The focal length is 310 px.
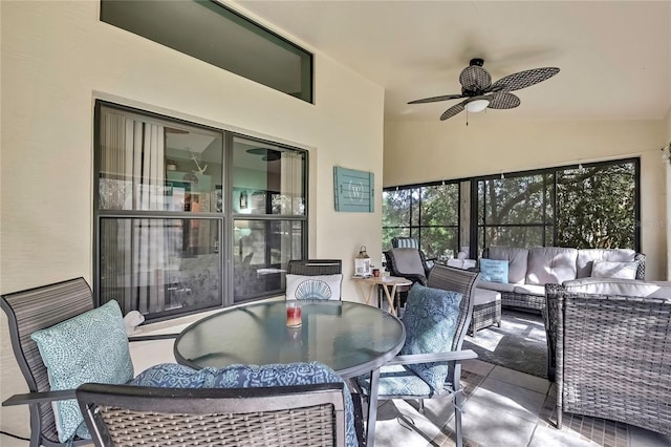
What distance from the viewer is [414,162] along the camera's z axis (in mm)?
6910

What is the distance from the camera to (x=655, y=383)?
180 centimetres

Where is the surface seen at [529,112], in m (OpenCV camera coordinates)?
(3.00, -1.71, 4.77)

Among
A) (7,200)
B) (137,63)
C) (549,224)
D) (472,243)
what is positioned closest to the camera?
(7,200)

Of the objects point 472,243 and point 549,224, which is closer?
point 549,224

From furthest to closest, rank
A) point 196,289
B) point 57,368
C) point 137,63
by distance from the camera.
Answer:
point 196,289 > point 137,63 > point 57,368

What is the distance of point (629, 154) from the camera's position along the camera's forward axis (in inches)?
173

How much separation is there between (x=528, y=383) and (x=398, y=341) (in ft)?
5.99

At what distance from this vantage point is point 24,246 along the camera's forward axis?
5.84 feet

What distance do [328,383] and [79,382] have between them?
4.17 feet

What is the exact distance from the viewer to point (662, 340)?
5.77 ft

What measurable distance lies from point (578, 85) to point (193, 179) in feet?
14.4

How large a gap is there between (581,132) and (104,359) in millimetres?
6270

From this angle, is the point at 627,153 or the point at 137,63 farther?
the point at 627,153

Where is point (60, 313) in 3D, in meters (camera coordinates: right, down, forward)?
(-1.30, 0.42, 1.45)

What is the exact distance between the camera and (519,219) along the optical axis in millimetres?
5562

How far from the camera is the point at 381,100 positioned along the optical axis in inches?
179

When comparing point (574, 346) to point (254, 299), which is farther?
point (254, 299)

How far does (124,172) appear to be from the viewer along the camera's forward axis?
2.32 meters

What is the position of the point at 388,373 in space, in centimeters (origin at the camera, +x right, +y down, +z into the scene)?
(30, 84, 173)

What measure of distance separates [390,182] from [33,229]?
6.52 meters

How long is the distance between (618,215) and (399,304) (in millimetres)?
3530

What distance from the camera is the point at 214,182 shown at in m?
2.82
